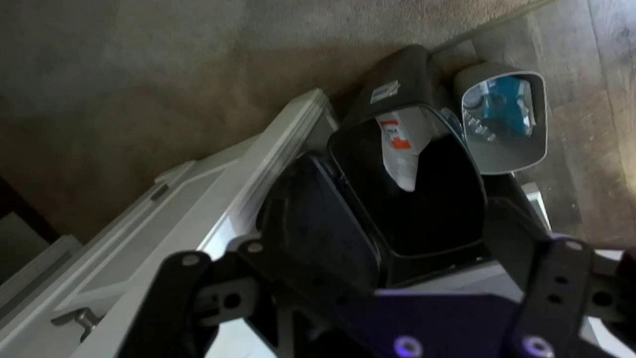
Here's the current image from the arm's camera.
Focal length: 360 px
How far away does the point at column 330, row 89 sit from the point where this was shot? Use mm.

It's roughly 1331 mm from the lens.

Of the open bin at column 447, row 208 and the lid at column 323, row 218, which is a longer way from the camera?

The open bin is further away.

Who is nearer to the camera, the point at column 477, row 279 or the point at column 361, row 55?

Pretty sure it's the point at column 477, row 279.

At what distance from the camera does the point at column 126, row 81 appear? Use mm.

It's roughly 1523 mm from the lens.

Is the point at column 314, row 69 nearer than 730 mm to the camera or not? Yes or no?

No

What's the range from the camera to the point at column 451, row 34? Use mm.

About 1144 mm from the camera.

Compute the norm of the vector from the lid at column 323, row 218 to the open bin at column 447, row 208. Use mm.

Around 367 mm.

